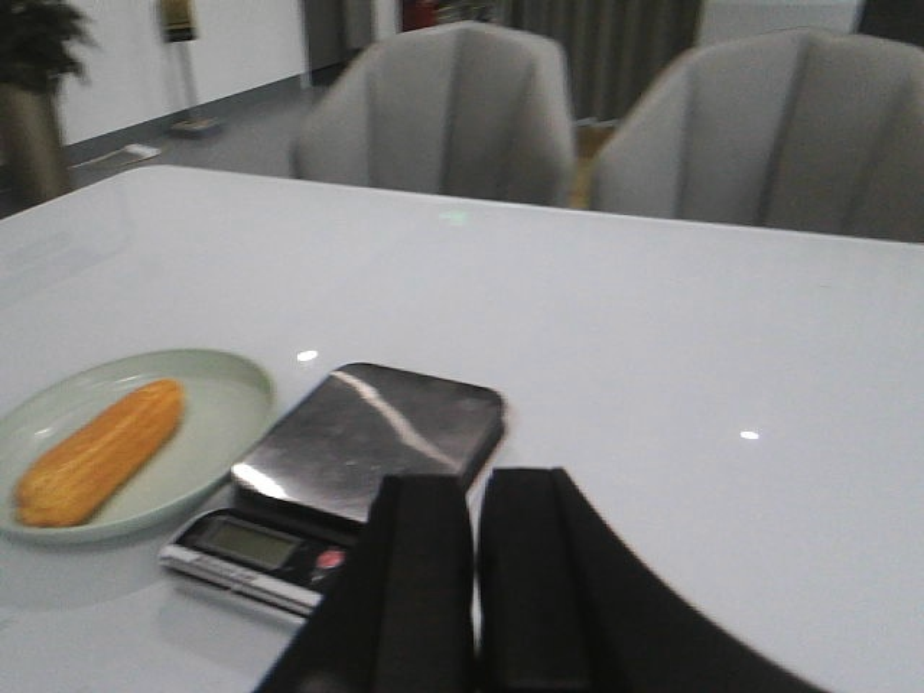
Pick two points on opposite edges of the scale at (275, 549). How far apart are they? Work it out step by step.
Actual span ~ 20.2 cm
Edges: (218, 596), (452, 382)
Span in the image = sqrt((452 - 218)**2 + (596 - 382)**2) = 317 px
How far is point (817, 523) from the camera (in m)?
0.431
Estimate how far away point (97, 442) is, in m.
0.452
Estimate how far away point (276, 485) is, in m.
0.420
